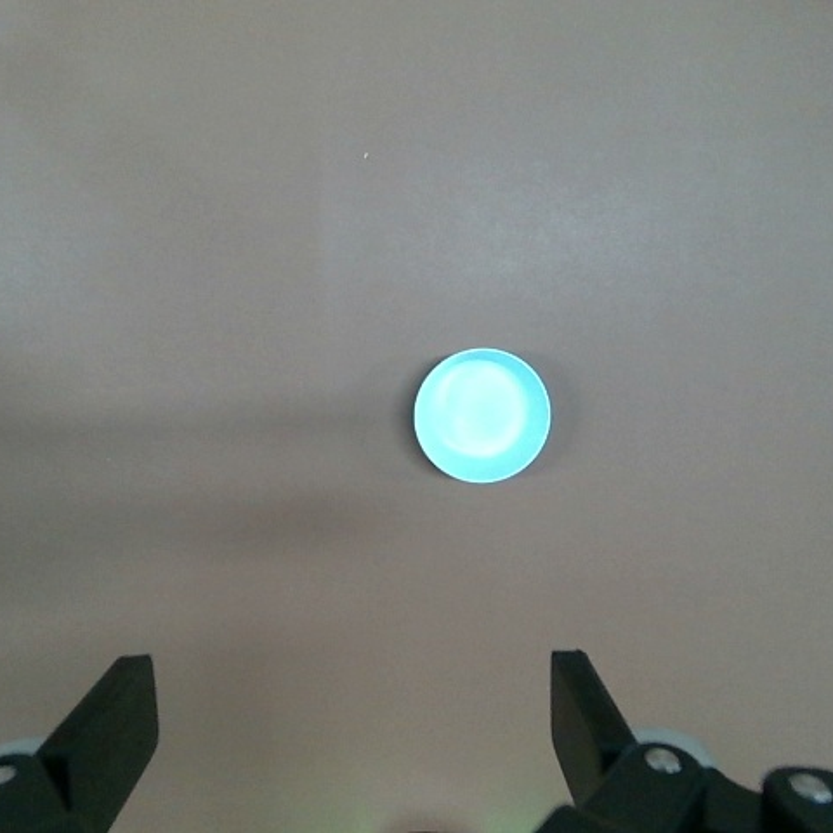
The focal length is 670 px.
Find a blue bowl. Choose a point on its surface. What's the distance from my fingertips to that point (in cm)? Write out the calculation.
Where the fingertips would meet: at (354, 663), depth ≈ 16.4 cm
Blue bowl: at (481, 408), depth ≈ 62.6 cm
Ahead = object depth - fingertip depth = 62.6 - 16.4 = 46.2 cm
Right of the fingertips ≈ 8.8 cm
Down from the fingertips ≈ -7.0 cm
Straight-line distance = √(ahead² + right² + down²) = √(46.2² + 8.8² + (-7.0)²) = 47.5 cm
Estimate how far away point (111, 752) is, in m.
0.127
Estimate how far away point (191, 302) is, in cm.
63.1
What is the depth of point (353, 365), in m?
0.636
